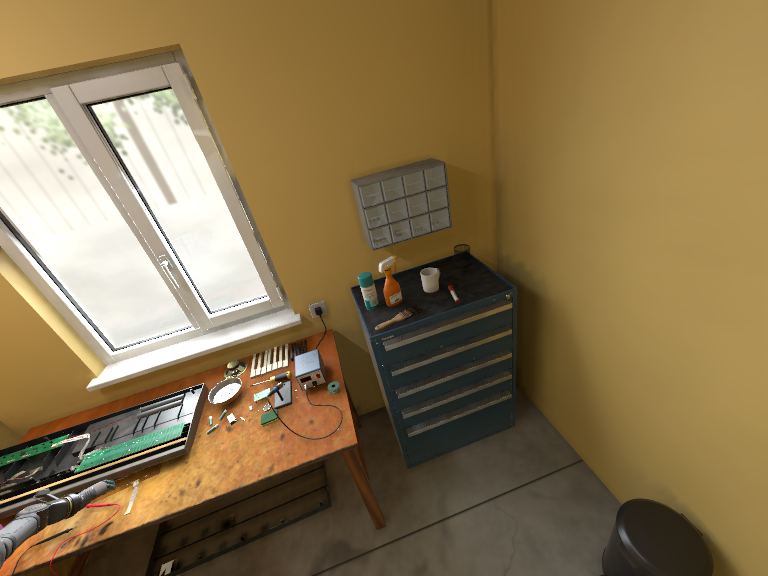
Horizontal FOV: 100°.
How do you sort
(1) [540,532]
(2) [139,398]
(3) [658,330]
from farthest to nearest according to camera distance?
(2) [139,398]
(1) [540,532]
(3) [658,330]

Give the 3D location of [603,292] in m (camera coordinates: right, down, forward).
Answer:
(0.817, 0.017, 1.191)

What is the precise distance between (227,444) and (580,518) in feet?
5.186

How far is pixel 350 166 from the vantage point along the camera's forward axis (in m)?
1.427

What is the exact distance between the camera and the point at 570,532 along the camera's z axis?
1.418 m

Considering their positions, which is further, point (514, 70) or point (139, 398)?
point (139, 398)

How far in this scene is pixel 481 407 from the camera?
5.442 ft

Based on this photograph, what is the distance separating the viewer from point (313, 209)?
1.469 metres

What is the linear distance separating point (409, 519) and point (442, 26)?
7.273ft

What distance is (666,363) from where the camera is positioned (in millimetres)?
1032

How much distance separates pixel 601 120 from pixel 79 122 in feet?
5.903

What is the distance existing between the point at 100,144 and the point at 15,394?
1.258m

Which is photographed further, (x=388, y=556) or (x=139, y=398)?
(x=139, y=398)

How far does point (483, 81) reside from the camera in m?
1.412

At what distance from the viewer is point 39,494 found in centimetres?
95.8

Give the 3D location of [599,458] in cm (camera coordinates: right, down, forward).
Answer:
(102.5, 81.1, 152.1)

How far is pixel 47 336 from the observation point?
141.6 centimetres

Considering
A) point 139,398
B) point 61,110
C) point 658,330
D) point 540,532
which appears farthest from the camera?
point 139,398

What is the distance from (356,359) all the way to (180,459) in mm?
963

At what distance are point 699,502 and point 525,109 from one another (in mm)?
1533

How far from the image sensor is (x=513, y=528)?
147.1 cm

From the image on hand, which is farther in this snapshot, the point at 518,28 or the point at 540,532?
the point at 540,532

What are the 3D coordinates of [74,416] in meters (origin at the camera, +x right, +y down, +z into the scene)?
(-1.532, 0.636, 1.583)
